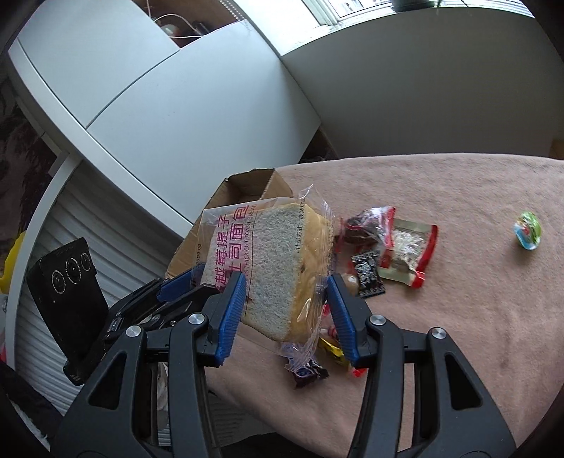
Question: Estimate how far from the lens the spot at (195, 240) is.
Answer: 16.7 in

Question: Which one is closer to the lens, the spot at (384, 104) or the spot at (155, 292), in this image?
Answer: the spot at (155, 292)

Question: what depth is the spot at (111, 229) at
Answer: 16.6 in

